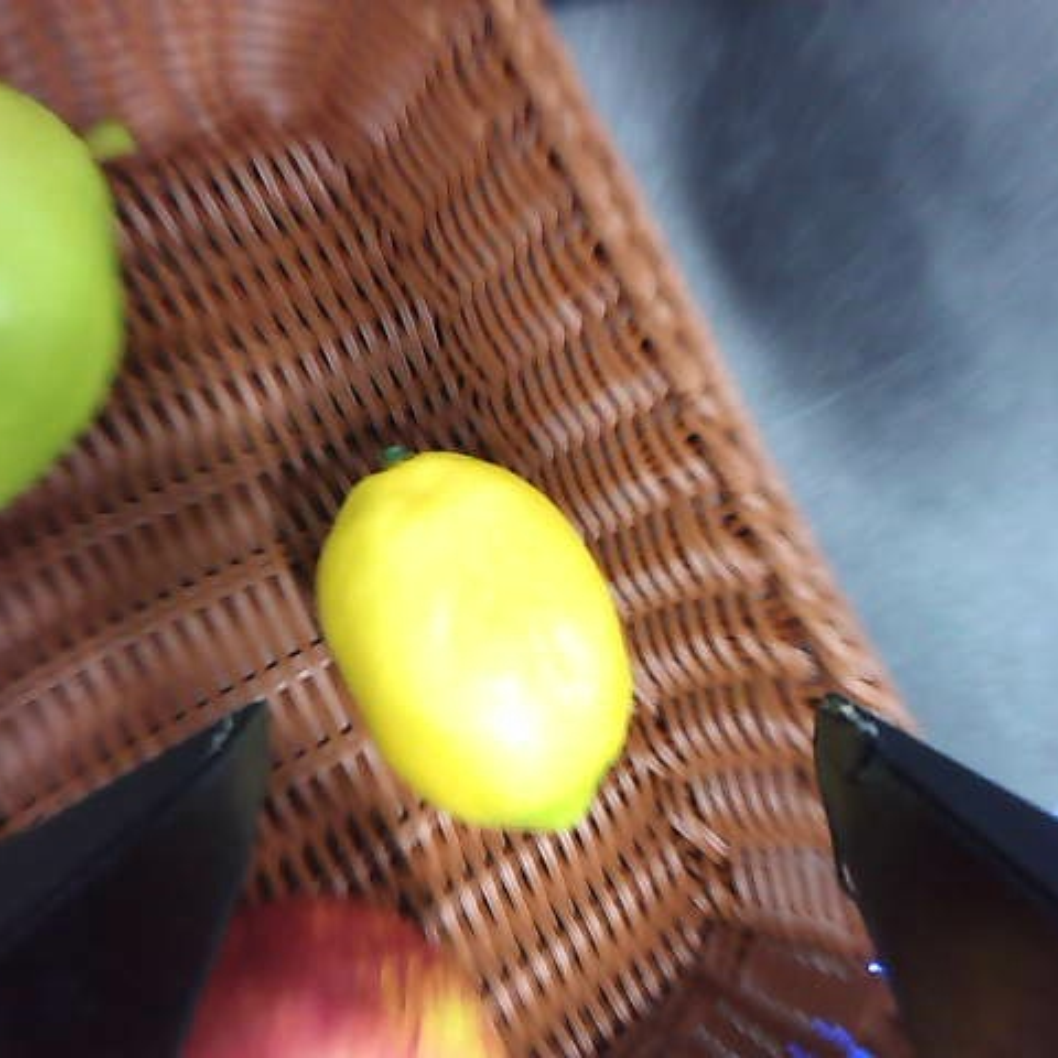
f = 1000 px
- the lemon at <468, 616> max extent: 3.1 inches.
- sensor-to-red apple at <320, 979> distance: 6.3 inches.
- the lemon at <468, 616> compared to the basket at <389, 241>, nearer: The lemon.
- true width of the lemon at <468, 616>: 2.1 inches.
